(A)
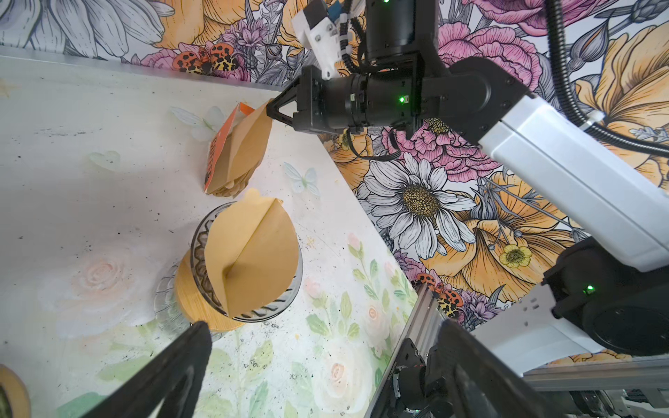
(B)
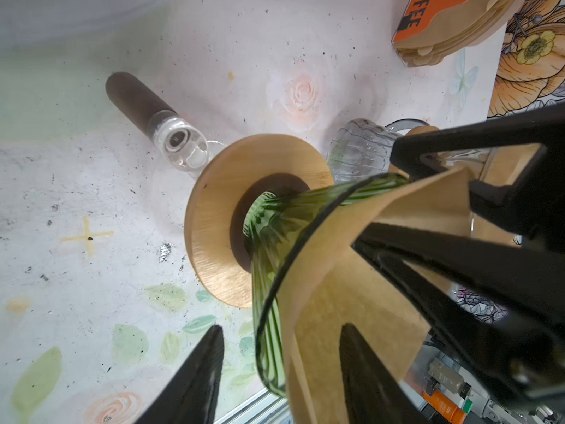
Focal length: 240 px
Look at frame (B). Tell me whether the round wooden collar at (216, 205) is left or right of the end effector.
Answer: left
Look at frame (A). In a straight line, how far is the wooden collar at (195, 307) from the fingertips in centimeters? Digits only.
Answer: 19.2
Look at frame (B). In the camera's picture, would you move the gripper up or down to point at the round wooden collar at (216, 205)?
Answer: up
